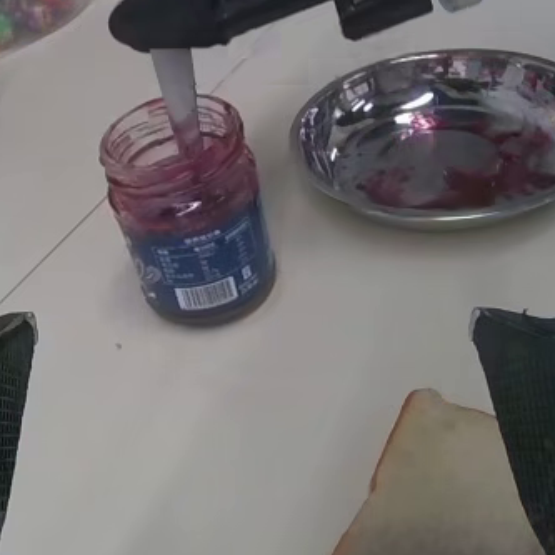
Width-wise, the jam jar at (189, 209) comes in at 0.056 m.
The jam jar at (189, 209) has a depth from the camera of 0.249 m.
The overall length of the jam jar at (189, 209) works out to 0.087 m.
